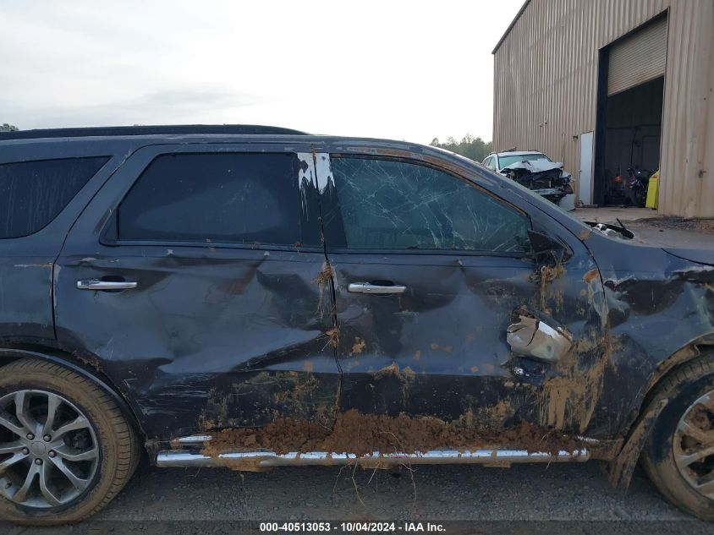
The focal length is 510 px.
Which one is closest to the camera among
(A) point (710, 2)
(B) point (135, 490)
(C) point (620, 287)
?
(C) point (620, 287)

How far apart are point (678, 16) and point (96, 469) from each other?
11648 millimetres

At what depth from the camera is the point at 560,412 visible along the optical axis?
8.13ft

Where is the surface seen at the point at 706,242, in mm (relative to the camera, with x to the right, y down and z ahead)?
(1951, -142, 2830)

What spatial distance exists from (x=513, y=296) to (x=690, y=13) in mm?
9731

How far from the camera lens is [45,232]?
99.6 inches

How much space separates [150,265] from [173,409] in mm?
718

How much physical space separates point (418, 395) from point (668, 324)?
4.02ft

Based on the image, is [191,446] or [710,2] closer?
[191,446]

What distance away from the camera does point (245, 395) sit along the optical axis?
249 centimetres

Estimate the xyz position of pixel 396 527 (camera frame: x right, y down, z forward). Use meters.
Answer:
(0.20, 1.31, 2.55)

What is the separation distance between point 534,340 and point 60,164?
2543mm

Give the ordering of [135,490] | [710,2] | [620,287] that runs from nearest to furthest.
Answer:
1. [620,287]
2. [135,490]
3. [710,2]

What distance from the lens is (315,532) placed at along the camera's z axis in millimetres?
2533

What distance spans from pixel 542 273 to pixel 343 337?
1.00 metres

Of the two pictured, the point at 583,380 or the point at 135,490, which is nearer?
the point at 583,380

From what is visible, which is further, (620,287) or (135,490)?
(135,490)

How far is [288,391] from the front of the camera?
2.49m

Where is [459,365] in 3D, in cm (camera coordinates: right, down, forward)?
(50, 47, 245)

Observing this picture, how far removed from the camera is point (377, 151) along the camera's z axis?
259cm

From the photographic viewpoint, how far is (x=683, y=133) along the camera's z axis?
9.47m

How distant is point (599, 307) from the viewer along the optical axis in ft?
7.92

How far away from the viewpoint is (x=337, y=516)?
263cm
